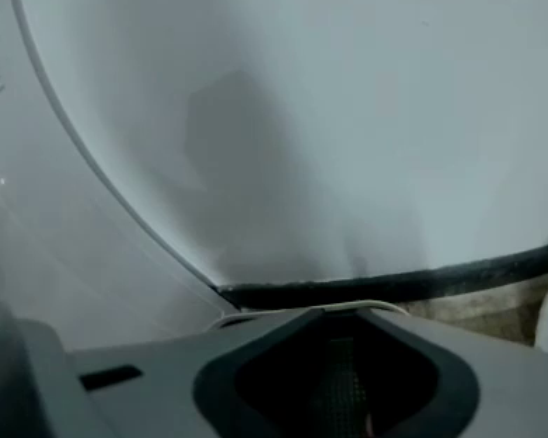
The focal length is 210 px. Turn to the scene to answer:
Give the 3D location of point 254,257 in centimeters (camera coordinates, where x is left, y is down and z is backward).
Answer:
(2.9, 5.6, -31.4)

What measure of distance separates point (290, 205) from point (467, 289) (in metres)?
0.305

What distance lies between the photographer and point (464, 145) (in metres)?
0.123

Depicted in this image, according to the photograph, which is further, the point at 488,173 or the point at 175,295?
the point at 175,295

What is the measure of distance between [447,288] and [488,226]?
0.416ft

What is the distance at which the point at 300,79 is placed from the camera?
0.136m

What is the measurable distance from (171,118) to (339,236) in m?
0.216

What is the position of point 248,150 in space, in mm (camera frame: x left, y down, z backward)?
(25, -62, -194)

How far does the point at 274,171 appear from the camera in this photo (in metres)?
0.203

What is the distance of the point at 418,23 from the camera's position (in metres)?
0.080

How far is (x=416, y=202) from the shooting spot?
17.7 centimetres

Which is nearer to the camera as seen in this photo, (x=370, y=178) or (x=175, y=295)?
(x=370, y=178)

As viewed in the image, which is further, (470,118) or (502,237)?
(502,237)

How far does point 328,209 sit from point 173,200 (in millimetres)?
196

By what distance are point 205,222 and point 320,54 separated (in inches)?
9.26

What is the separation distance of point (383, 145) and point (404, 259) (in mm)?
162

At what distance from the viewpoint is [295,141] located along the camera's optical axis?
17.4cm

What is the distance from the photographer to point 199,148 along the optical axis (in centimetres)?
20.6

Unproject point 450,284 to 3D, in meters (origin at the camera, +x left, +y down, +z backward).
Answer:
(-0.253, 0.104, -0.236)

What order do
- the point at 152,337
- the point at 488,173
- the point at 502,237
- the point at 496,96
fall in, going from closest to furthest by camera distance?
1. the point at 496,96
2. the point at 488,173
3. the point at 502,237
4. the point at 152,337

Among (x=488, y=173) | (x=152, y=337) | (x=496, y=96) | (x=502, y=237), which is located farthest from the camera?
(x=152, y=337)

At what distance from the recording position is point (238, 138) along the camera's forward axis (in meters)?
0.187

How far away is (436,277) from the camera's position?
0.771ft
